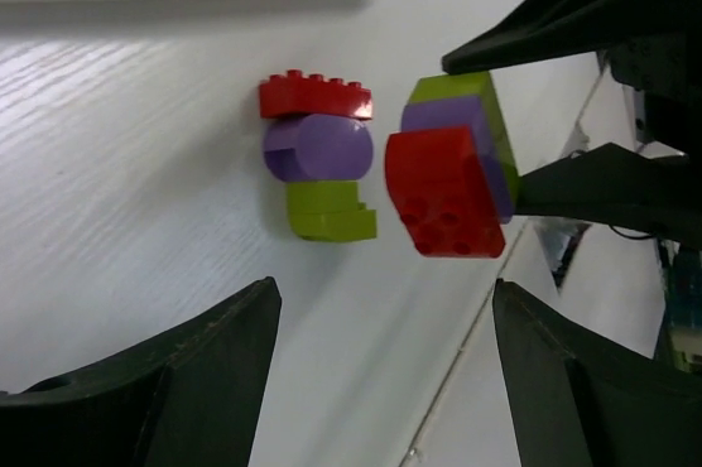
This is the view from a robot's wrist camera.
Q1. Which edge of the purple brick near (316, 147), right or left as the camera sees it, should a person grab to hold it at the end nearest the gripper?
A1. Right

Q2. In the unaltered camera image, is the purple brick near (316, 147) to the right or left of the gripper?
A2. Left

